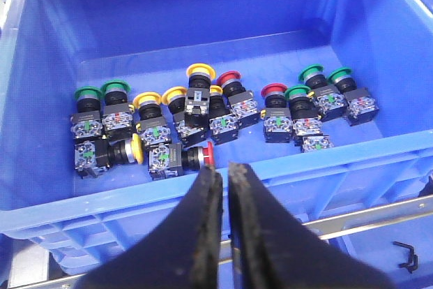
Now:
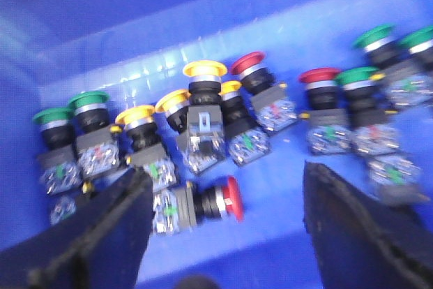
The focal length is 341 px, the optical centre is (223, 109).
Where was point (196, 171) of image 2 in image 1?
[185, 135]
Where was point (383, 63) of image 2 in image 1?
[314, 85]
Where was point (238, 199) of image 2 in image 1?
[212, 155]
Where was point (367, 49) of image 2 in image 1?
[305, 79]
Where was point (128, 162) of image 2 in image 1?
[138, 127]
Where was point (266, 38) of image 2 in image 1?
[242, 70]
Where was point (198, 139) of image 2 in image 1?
[192, 106]
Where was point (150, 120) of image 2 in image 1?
[157, 103]
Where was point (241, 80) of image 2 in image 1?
[223, 88]
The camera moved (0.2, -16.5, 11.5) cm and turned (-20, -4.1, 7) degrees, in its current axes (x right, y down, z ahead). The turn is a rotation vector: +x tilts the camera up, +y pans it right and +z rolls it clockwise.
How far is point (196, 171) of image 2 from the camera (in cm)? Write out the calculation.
Match in image 1: (185, 135)
Lens distortion: small
Corrected for the turn = (185, 135) rotated by (20, 4.1, -7) degrees = (205, 17)
Shift in y = 17 - 171 = -154 px
Pixels from centre = 17 - 109 = -92 px
Depth = (focal length · move down - pixels from centre · move ahead) / shift = (341 · (-16.5) - (-92) · 11.5) / (-154) = (-5626.5 - (-1058)) / (-154) = -4568.5 / (-154) = 29.7 cm
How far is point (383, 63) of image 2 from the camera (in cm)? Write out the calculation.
Match in image 1: (314, 85)
Lens distortion: small
Corrected for the turn = (314, 85) rotated by (20, 4.1, -7) degrees = (339, -59)
Shift in y = -59 - 63 = -122 px
Pixels from centre = -59 - 109 = -168 px
Depth = (focal length · move down - pixels from centre · move ahead) / shift = (341 · (-16.5) - (-168) · 11.5) / (-122) = (-5626.5 - (-1932)) / (-122) = -3694.5 / (-122) = 30.3 cm
